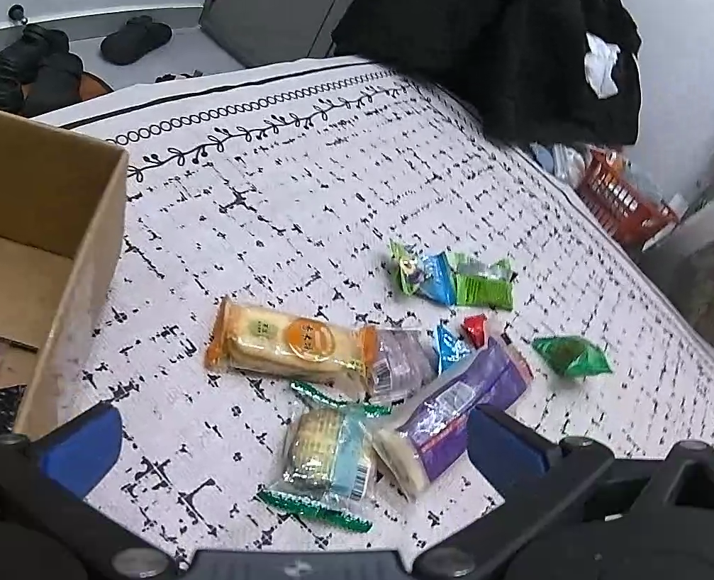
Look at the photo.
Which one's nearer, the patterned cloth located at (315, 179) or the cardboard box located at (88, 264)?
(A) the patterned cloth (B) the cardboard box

B

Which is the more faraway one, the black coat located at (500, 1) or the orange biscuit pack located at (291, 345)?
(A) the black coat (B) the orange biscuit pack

A

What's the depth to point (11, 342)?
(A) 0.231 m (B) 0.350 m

A

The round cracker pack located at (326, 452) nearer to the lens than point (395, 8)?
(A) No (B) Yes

B

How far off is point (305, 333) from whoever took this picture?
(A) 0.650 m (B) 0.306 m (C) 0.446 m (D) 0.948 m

B

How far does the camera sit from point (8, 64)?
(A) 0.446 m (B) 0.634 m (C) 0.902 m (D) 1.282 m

C

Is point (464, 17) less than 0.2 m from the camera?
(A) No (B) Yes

A

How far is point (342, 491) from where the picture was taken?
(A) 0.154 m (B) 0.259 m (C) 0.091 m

B

